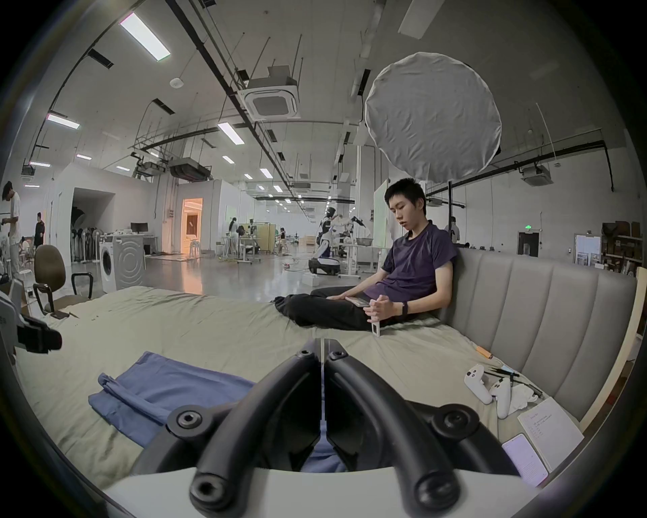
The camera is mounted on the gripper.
How much distance separates the camera from the spot at pixel 260,109? I need it in m. Answer in JSON. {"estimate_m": 2.77}
Tell me the distance from the viewpoint to the spot at pixel 257,175. I need it in m. Answer in JSON. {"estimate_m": 7.33}
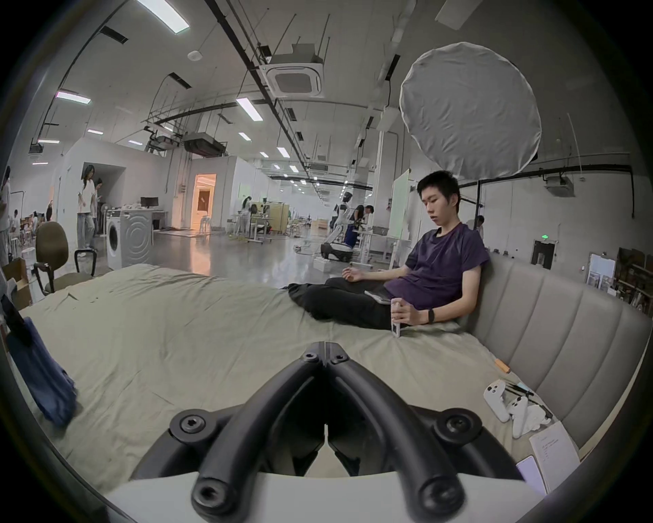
How much distance separates the camera from the spot at pixel 350,217? I need it in m. Answer in JSON. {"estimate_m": 4.23}
Tell me the distance from the viewpoint to the spot at pixel 361,281. I need it in m. Answer in JSON. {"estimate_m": 1.06}
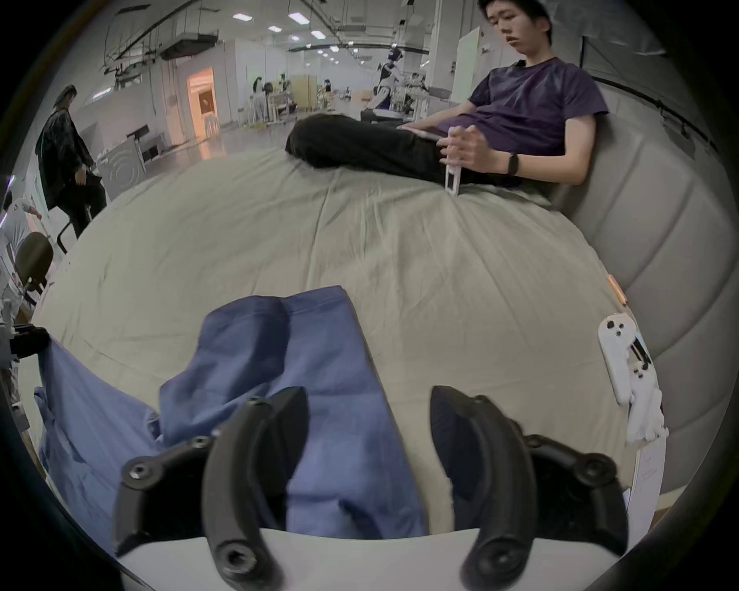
How much distance separates the camera from the spot at pixel 404,371? I need it in m. Answer in JSON. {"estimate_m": 0.18}
Tell me the distance from the viewpoint to the spot at pixel 474,209. I need it in m. Answer in JSON. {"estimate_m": 0.36}
